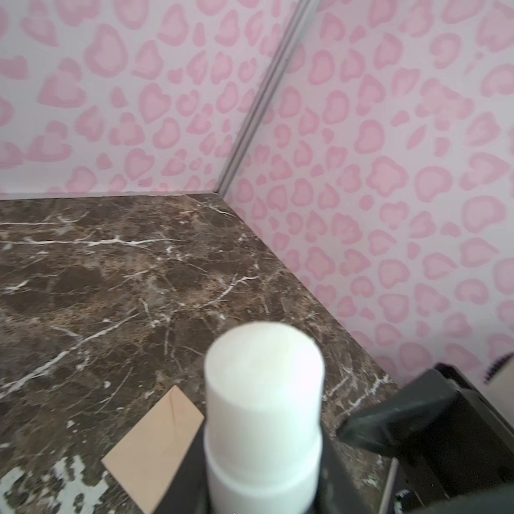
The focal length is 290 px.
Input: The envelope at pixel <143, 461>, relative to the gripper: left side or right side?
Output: Left
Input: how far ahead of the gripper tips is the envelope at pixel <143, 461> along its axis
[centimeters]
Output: 13.0 cm
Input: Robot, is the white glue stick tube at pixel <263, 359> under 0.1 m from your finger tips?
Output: Yes
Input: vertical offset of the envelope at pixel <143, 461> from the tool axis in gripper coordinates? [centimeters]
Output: Down: 24.5 cm
